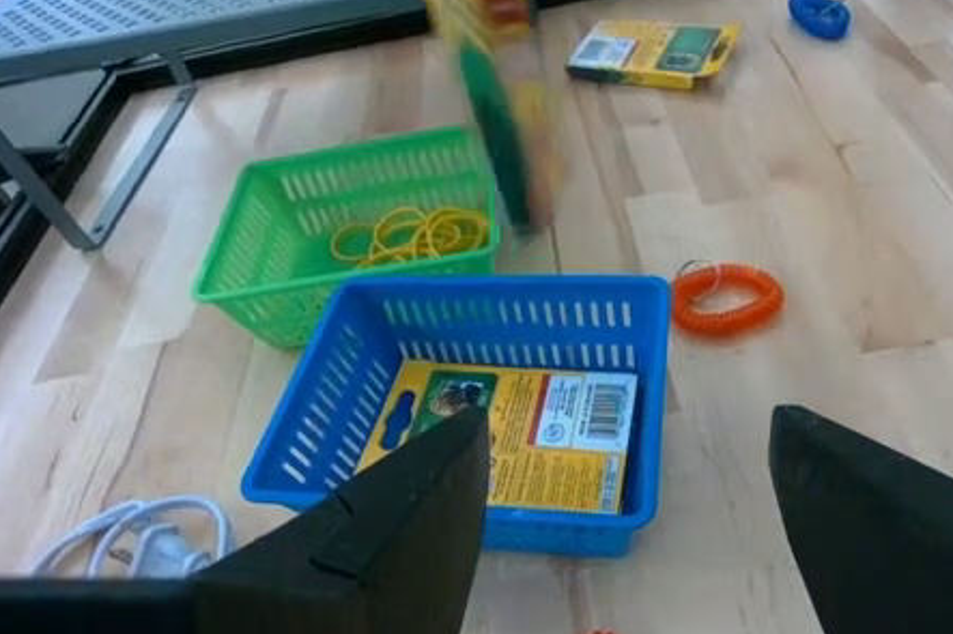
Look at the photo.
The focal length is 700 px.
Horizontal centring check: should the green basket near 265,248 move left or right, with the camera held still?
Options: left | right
right
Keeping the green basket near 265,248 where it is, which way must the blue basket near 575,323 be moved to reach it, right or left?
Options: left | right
left
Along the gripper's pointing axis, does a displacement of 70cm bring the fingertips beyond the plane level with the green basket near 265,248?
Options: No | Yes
Yes
